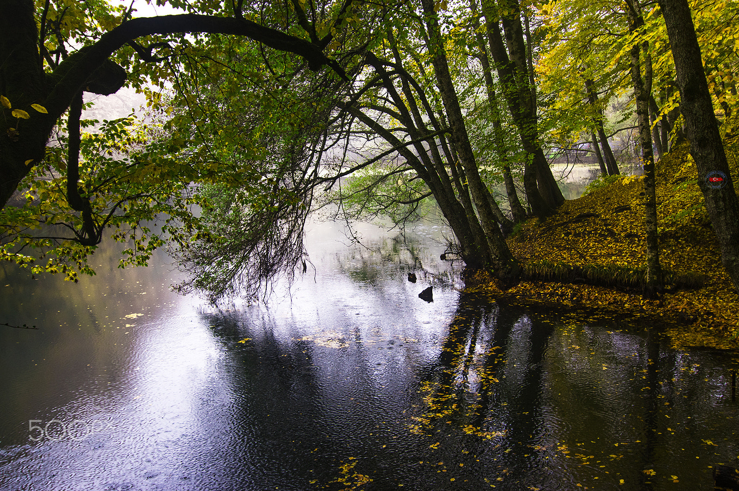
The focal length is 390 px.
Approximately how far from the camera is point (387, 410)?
20.0 feet

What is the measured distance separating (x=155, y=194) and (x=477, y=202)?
26.4ft

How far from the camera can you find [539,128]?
11.6 metres

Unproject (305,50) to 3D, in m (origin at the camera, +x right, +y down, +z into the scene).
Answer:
(-0.57, -1.76, 3.51)

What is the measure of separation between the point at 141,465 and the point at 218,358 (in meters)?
3.58

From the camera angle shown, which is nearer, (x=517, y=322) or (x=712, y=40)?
(x=712, y=40)

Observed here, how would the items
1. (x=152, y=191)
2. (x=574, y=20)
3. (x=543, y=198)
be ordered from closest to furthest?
(x=152, y=191) → (x=574, y=20) → (x=543, y=198)

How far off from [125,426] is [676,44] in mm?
9819

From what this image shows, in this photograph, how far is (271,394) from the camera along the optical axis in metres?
7.03

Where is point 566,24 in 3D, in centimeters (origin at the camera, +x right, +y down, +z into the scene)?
(610, -685, 1201)

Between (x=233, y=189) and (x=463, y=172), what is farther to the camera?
(x=463, y=172)

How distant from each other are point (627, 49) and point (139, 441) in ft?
34.6

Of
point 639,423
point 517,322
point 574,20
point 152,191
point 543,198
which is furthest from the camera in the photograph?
point 543,198

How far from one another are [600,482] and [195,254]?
306 inches

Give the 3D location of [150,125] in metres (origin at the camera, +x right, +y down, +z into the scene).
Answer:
(-6.58, -3.62, 11.66)

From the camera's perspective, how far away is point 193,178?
4.57 metres

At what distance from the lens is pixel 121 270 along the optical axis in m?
20.2

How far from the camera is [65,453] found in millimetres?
5863

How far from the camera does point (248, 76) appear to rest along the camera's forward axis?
6441 millimetres

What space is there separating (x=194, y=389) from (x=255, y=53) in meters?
6.35

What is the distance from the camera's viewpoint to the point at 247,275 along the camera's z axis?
768 centimetres

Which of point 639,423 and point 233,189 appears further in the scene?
point 233,189

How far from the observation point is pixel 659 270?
27.9 ft
